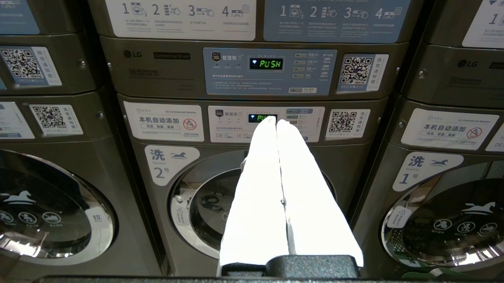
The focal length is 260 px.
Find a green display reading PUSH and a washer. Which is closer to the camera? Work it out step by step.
Green display reading PUSH: pixel (260, 63), depth ~ 54.9 cm
Washer: pixel (427, 224), depth ~ 84.4 cm
Compare the depths: 54.9 < 84.4
Closer: green display reading PUSH
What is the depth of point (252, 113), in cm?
62.2
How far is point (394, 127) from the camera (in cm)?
67.9
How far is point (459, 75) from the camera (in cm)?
55.6
